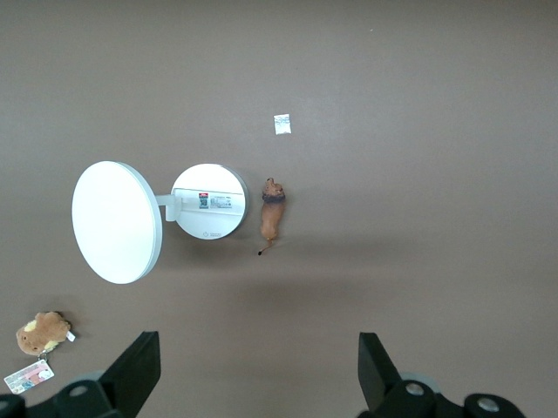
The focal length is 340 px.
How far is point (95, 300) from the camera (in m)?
0.58
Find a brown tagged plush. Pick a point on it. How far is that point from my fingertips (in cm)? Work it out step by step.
Where the fingertips would meet: at (260, 340), depth ≈ 16.4 cm
Brown tagged plush: at (41, 333), depth ≈ 55.5 cm
Forward = object depth − fingertip depth = 55.5 − 16.4 = 39.1 cm
Right of the fingertips ≈ -38.8 cm
Down from the fingertips ≈ 13.7 cm
Straight-line distance = √(forward² + right² + down²) = √(39.1² + (-38.8)² + 13.7²) = 56.8 cm
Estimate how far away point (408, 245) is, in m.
0.54
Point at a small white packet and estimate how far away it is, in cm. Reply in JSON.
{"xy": [282, 124], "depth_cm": 52.9}
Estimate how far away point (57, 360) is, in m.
0.60
